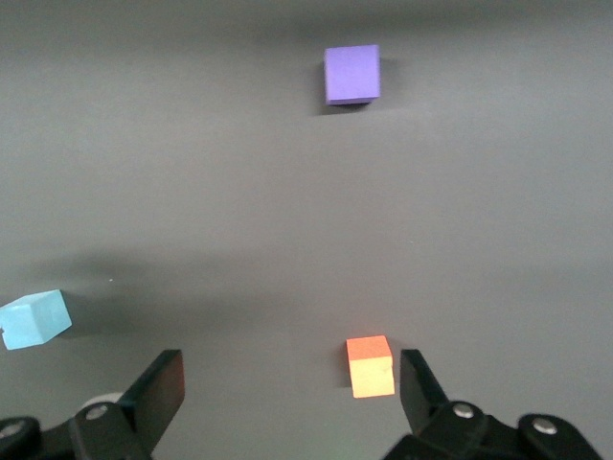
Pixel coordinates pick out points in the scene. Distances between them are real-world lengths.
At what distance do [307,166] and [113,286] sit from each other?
356 millimetres

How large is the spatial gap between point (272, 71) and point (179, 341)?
1.435 feet

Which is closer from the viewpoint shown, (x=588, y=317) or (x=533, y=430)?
(x=533, y=430)

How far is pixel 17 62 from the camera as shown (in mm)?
507

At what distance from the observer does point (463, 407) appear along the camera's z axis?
105 mm

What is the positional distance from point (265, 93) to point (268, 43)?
65 mm

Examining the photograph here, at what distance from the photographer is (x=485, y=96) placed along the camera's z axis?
0.511 meters

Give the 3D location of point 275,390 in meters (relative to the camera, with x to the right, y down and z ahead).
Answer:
(-0.056, 0.264, 0.614)

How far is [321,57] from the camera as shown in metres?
0.502

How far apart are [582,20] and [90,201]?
28.77 inches

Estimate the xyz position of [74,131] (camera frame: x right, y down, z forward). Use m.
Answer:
(-0.336, -0.143, 0.526)

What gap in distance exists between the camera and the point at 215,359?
60.2 centimetres

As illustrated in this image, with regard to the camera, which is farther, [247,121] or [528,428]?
[247,121]

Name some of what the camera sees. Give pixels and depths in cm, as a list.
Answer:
- blue block (36,319): 52.9 cm
- orange block (370,364): 53.7 cm

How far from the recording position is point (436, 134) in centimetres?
52.3

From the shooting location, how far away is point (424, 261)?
563 mm

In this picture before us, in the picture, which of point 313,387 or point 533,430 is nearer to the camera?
point 533,430

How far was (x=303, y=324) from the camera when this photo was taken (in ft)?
1.927
